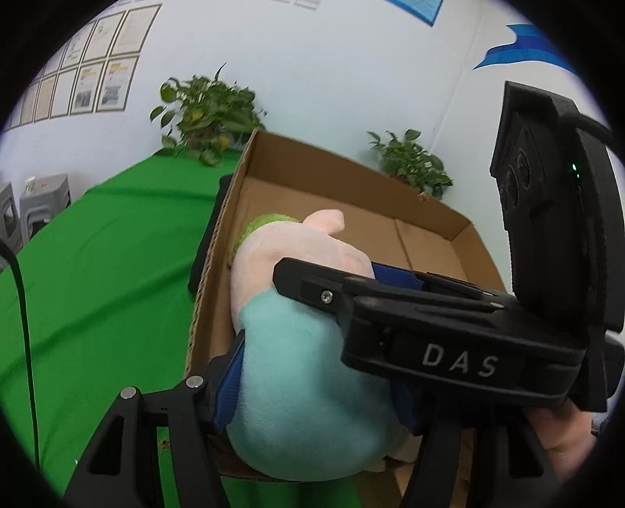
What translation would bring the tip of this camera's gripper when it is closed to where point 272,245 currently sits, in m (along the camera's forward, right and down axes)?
(0.009, -0.025, -0.049)

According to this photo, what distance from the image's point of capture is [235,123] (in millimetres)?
679

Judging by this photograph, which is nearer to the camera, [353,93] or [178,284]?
[178,284]

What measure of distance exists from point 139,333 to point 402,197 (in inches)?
16.71

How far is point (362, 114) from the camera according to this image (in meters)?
0.965

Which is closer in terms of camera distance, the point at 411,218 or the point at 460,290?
the point at 460,290

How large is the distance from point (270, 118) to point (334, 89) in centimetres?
33.1

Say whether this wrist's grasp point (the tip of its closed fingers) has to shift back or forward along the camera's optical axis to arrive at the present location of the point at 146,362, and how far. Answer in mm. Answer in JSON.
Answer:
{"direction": "forward", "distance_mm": 26}

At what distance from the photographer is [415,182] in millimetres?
931

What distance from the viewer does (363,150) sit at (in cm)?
107.9

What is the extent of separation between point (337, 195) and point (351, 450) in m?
0.350

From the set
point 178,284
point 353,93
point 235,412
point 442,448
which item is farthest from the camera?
point 353,93

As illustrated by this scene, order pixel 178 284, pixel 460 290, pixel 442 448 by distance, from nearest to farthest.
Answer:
pixel 442 448 → pixel 460 290 → pixel 178 284

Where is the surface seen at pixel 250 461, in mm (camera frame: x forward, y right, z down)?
(75, -27, 82)

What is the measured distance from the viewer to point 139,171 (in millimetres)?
451

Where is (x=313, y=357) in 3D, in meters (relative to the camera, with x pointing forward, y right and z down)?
(0.095, -0.001, 0.036)

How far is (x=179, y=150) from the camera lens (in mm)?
656

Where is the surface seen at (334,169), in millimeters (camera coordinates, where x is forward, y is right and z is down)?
(338, 29, -151)

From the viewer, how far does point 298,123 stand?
964mm

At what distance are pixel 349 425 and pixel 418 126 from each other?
1347mm

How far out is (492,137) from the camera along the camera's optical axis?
2.207 ft

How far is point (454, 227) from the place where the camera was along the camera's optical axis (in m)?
0.444

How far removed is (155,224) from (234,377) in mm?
333

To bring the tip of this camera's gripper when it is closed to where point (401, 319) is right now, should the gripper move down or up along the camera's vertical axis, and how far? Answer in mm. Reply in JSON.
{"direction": "up", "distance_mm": 23}

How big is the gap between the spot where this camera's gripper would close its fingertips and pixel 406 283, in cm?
6.0

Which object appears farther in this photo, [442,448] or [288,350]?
[288,350]

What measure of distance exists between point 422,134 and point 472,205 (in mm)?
527
